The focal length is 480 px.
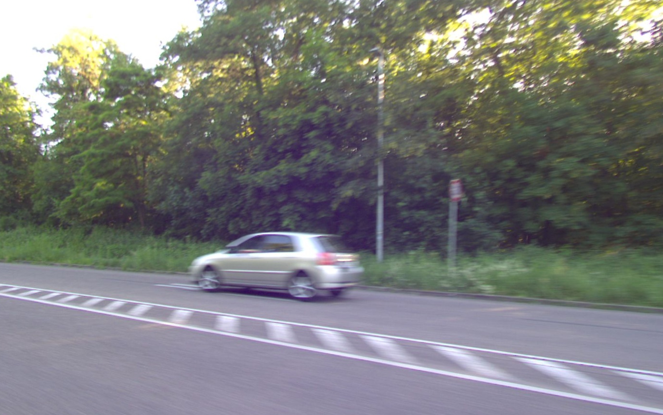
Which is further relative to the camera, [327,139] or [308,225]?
[308,225]

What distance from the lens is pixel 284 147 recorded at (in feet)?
70.9

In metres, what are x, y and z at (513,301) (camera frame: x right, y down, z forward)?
(4.30, 2.18, 11.77)

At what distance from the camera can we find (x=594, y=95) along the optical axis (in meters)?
17.8

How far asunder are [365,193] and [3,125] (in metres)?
41.5

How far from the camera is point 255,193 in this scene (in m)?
22.0

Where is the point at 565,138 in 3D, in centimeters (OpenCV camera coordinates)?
(864, -249, 1859)

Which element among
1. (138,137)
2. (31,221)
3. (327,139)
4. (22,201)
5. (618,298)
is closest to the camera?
(618,298)

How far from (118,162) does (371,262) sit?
2949 centimetres

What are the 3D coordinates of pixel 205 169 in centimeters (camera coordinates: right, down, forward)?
(-719, -210, 2704)

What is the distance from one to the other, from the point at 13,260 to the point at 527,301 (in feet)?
78.1

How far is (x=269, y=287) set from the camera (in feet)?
33.8

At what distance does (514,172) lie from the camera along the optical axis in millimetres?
18562

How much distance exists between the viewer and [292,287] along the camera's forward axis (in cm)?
1007

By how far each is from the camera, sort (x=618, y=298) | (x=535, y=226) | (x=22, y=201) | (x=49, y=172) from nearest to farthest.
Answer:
1. (x=618, y=298)
2. (x=535, y=226)
3. (x=49, y=172)
4. (x=22, y=201)

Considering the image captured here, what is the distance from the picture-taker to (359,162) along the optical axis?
19036 millimetres

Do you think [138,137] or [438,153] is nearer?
[438,153]

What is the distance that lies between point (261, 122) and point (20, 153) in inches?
1138

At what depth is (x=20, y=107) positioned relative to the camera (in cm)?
5368

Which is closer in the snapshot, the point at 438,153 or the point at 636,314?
the point at 636,314

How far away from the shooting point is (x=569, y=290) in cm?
1167

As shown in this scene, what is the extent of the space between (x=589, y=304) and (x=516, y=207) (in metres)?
8.54

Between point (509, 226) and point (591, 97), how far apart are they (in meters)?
5.28
